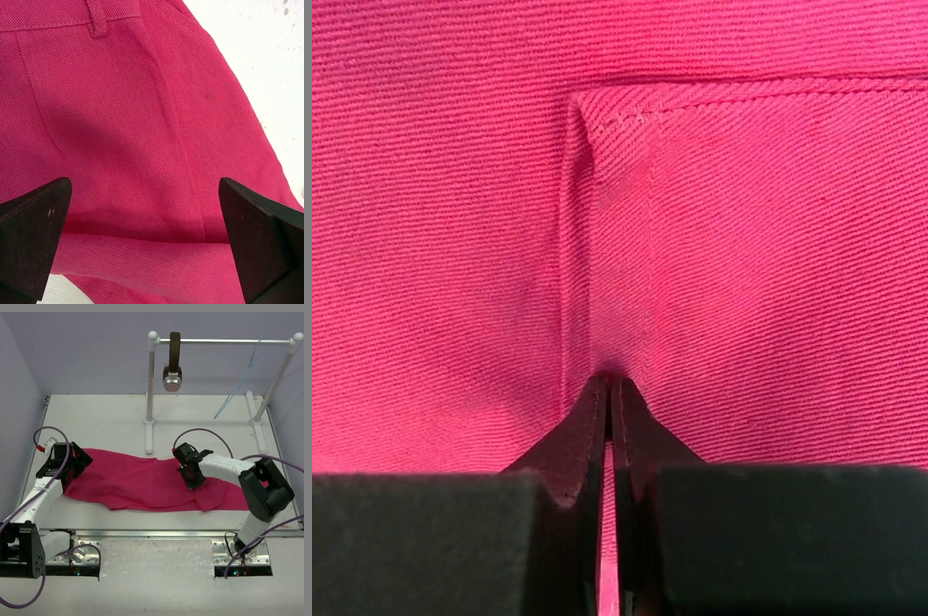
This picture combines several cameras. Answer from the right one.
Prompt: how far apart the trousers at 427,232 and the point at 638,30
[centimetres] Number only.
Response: 6.6

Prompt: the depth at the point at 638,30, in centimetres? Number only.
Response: 10.5

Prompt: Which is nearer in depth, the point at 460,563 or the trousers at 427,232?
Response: point at 460,563

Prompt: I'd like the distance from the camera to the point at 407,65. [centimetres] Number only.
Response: 10.5

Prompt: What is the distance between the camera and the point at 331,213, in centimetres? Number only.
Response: 11.6

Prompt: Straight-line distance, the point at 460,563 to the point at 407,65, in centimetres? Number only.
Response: 10.6

